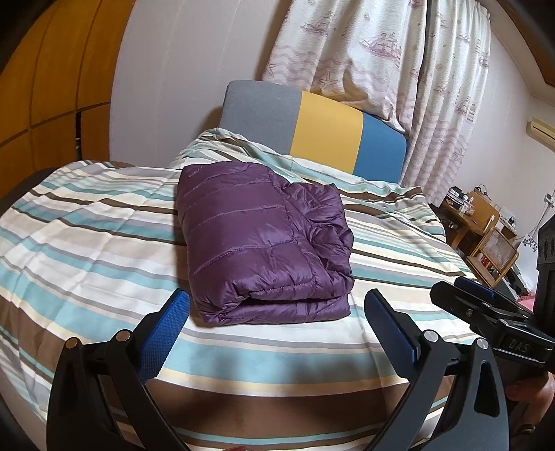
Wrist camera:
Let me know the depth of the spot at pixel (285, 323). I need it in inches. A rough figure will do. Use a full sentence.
The camera sees the spot at pixel (285, 323) at a depth of 10 in.
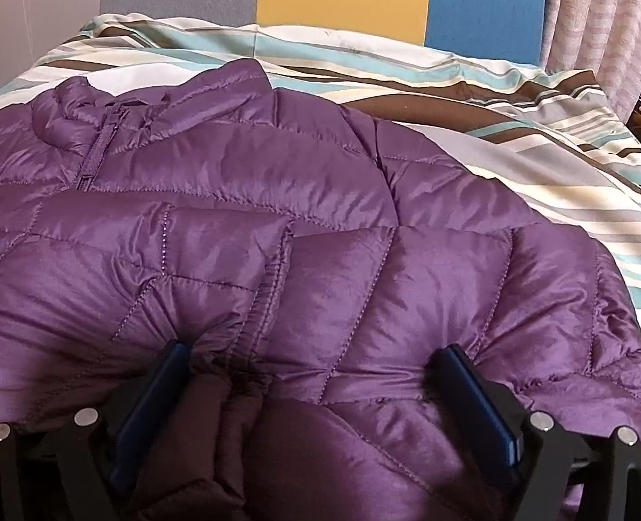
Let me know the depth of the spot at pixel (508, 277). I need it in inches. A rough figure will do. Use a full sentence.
The camera sees the spot at pixel (508, 277) at a depth of 5 in.
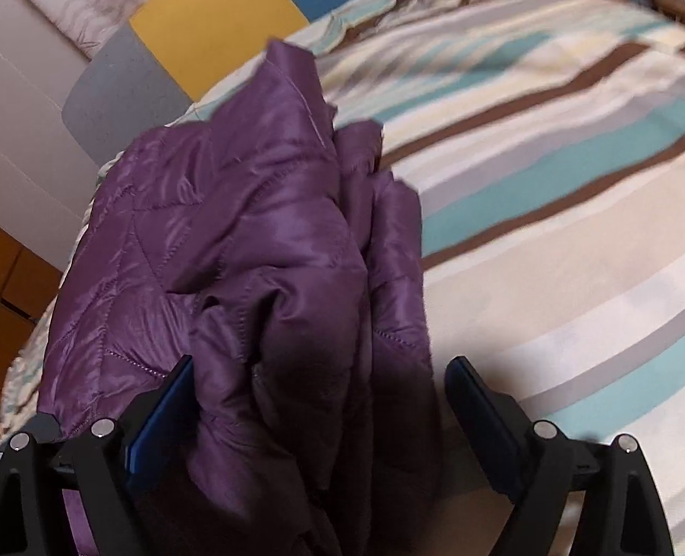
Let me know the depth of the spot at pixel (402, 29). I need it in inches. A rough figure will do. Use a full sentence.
The camera sees the spot at pixel (402, 29) at a depth of 11 in.
